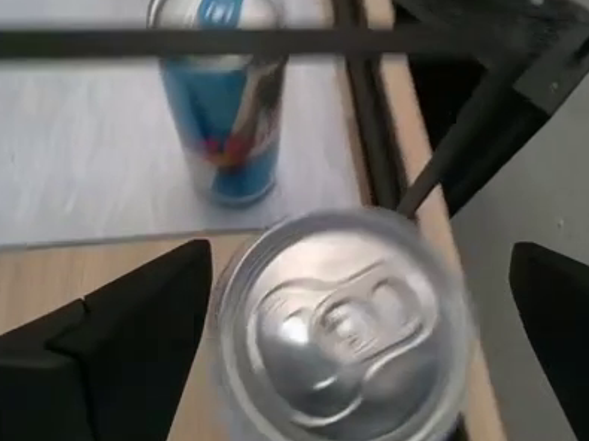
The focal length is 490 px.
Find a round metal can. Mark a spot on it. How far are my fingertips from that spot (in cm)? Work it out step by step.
Where the fingertips would meet: at (364, 262), depth ~ 10.9 cm
Round metal can: at (340, 313), depth ~ 10.7 cm
Forward = object depth - fingertip depth = 10.7 - 10.9 = -0.2 cm
Right of the fingertips ~ -0.6 cm
Down from the fingertips ~ 1.1 cm
Total distance = sqrt(forward**2 + right**2 + down**2) = sqrt((-0.2)**2 + (-0.6)**2 + 1.1**2) = 1.3 cm
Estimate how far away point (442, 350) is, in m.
0.106
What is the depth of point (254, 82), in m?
0.181
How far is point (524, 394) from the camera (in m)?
1.080
